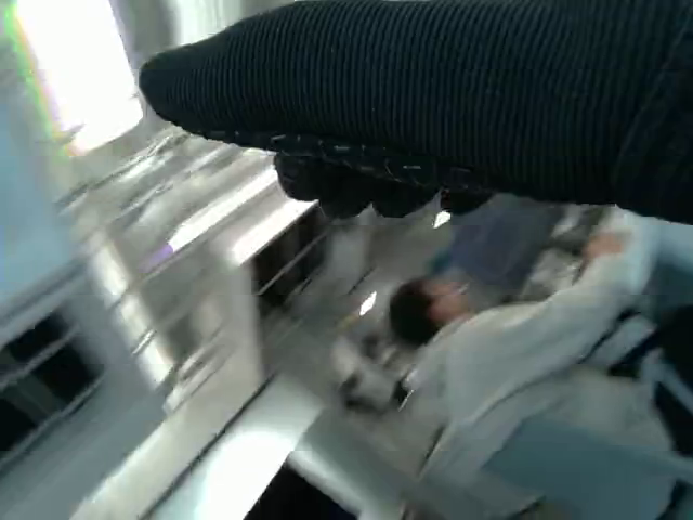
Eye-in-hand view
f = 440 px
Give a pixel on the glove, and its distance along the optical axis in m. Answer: x=433, y=98, 0.06 meters
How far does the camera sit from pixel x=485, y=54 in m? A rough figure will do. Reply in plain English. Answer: Looks like 0.06 meters.
